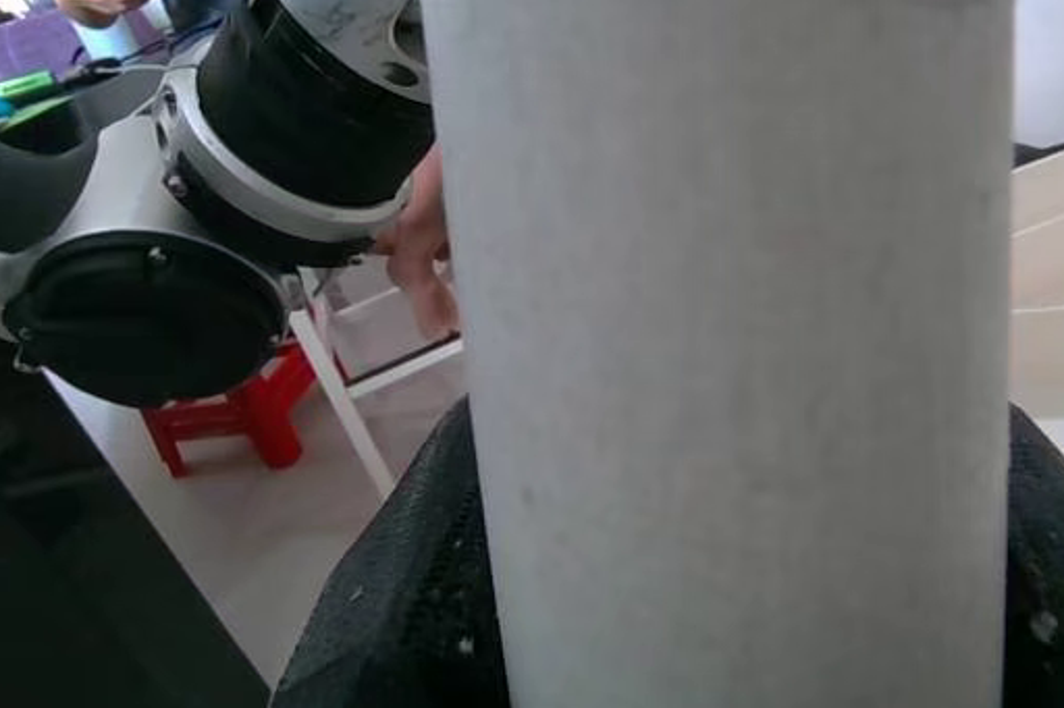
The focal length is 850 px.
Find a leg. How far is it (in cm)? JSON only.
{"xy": [747, 273], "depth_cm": 5.5}
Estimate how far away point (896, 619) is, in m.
0.057
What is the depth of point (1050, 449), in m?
0.076
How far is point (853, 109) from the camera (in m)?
0.054
